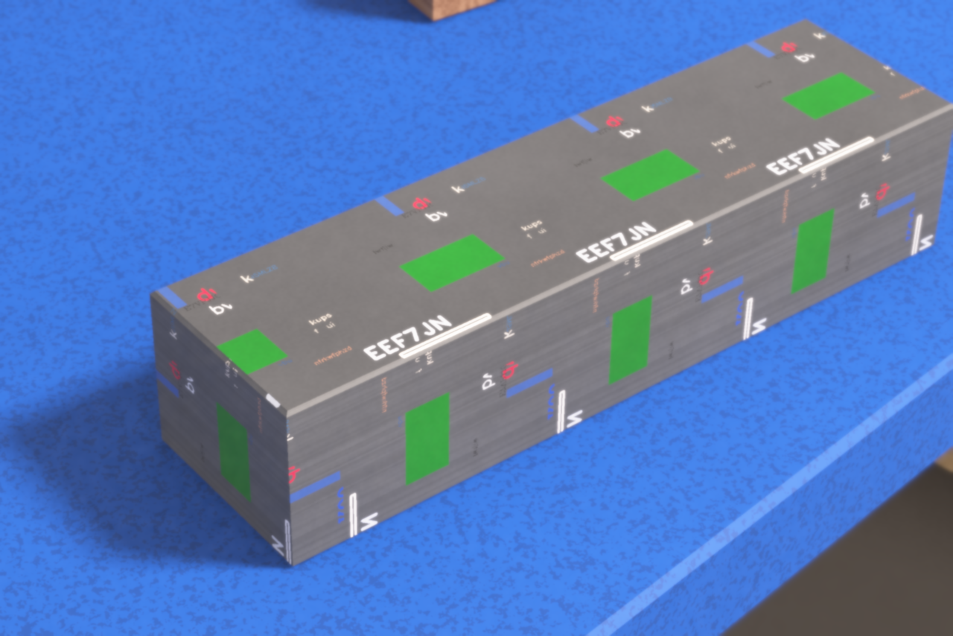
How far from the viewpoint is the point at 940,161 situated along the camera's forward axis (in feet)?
1.761

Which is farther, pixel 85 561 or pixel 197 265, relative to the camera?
pixel 197 265

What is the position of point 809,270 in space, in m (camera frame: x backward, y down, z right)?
(-0.525, -0.010, 0.074)

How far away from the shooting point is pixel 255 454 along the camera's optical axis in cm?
45.8

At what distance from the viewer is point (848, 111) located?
1.726 feet

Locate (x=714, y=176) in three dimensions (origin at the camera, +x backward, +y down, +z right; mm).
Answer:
(-505, -30, 51)

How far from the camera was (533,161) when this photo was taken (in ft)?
1.667

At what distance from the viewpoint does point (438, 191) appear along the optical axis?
0.499m

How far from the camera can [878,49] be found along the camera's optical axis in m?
0.624

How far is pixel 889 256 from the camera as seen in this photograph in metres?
0.543

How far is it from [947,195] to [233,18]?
0.640 ft

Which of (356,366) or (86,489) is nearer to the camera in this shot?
(356,366)

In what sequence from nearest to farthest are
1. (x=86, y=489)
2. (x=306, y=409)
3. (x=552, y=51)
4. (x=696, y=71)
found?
(x=306, y=409) < (x=86, y=489) < (x=696, y=71) < (x=552, y=51)

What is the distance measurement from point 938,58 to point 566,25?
98mm

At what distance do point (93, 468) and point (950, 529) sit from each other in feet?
3.904

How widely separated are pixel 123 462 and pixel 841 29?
0.247 metres

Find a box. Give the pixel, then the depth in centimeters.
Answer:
(541,282), 47.4 centimeters

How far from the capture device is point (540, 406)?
1.601ft
